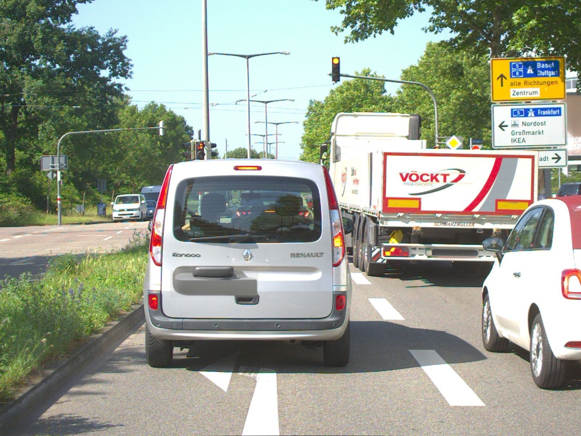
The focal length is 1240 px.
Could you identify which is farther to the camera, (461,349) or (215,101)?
(215,101)

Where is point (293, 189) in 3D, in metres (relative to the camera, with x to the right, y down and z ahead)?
(0.03, -0.27, 12.07)

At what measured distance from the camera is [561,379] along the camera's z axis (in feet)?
30.1

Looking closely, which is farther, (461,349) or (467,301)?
(467,301)

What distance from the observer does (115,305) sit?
43.1 ft

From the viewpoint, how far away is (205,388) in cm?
958

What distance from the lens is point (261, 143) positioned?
77348mm

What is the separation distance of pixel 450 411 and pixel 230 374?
89.5 inches

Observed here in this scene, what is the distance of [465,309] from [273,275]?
269 inches

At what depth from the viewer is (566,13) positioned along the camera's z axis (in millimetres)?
32927

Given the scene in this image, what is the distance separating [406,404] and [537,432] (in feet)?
4.21

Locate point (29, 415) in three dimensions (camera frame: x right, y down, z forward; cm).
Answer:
(-171, 129, 818)

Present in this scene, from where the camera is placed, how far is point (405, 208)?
65.0 ft

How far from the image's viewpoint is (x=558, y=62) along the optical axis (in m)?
32.6

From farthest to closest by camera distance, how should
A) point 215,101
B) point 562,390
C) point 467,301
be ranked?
1. point 215,101
2. point 467,301
3. point 562,390

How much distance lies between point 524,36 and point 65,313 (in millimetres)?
31268

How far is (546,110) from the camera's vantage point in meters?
32.7

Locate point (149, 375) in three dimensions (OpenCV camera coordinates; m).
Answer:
(-1.17, 1.30, 10.34)

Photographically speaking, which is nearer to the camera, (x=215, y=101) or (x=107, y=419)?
(x=107, y=419)

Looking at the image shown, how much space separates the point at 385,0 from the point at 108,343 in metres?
23.7

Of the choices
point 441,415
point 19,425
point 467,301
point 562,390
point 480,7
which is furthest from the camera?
point 480,7

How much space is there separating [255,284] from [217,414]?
189 cm

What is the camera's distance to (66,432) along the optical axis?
7.87 meters
